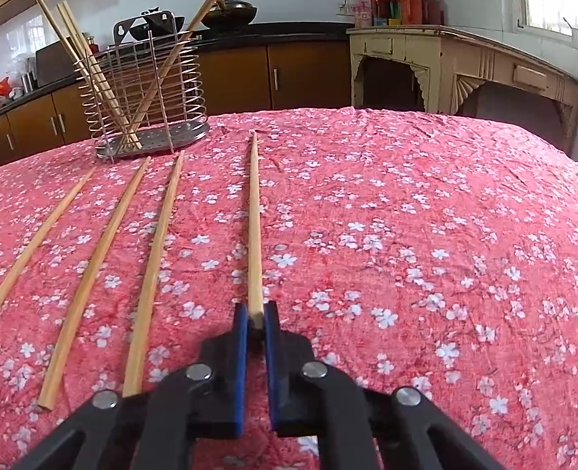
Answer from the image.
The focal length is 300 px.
> Estimate how far from the lens the spot at <466, 36> is.
[A] 305 mm [B] 550 mm
[B]
> Distance of the spot at <185, 377> from the lens?
[A] 401 mm [B] 225 mm [C] 71 mm [D] 127 mm
[C]
> Compare the cream side table @ <469, 69> with the spot at <442, 165>: which one is closer to the camera?
[A] the spot at <442, 165> [B] the cream side table @ <469, 69>
[A]
> What's the length of the vector from the spot at <185, 377> to the cream side table @ <469, 69>?
[A] 888 mm [B] 465 mm
[A]
> Let me know the depth of the spot at <103, 84>.
[A] 184 mm [B] 265 mm
[B]
